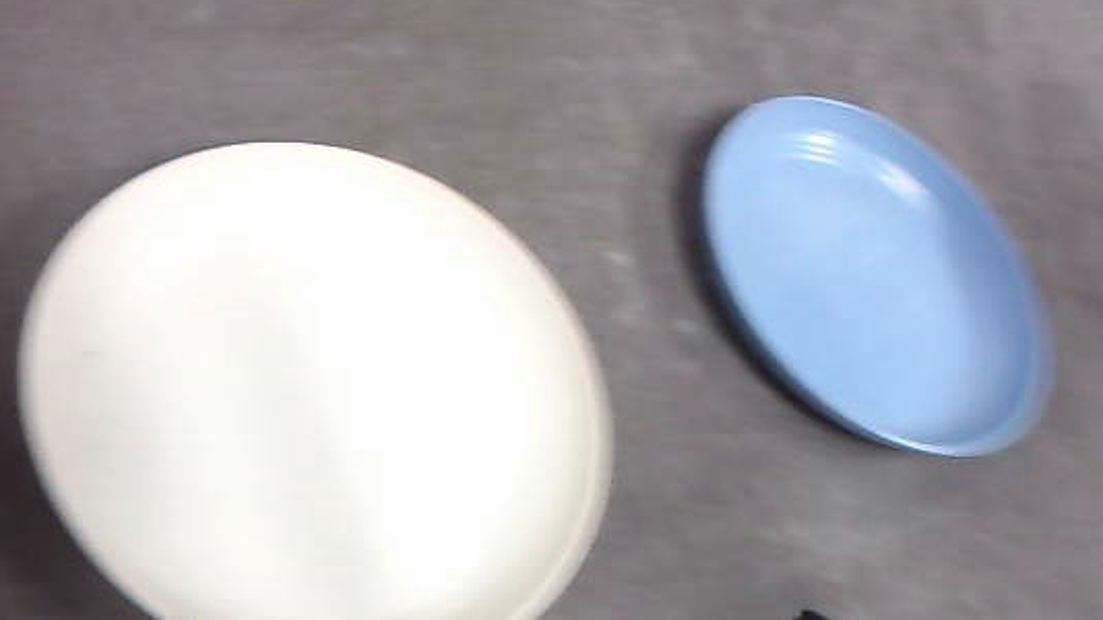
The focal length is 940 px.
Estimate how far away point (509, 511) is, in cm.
35.3
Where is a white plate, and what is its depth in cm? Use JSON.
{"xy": [314, 410], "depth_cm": 34.9}
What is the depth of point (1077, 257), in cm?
58.2
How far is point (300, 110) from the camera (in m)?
0.40
